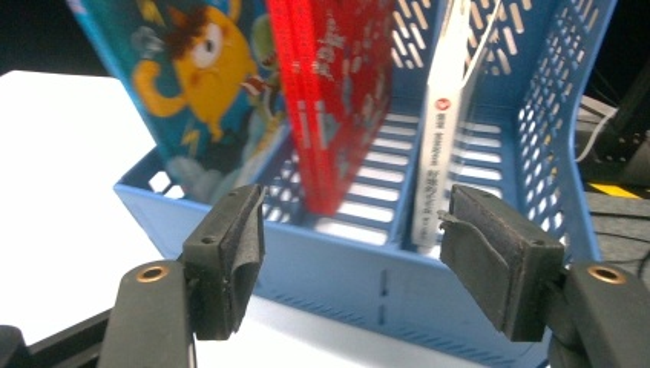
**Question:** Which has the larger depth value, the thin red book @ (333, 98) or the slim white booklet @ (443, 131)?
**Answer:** That would be the thin red book.

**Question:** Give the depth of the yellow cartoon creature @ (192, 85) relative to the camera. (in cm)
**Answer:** Maybe 22.3 cm.

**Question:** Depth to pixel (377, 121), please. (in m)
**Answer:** Roughly 0.336 m.

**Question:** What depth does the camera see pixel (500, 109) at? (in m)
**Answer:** It's roughly 0.341 m from the lens.

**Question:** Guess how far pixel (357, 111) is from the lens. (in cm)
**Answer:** The depth is 26.8 cm.

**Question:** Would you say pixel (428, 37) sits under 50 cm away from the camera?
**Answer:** yes

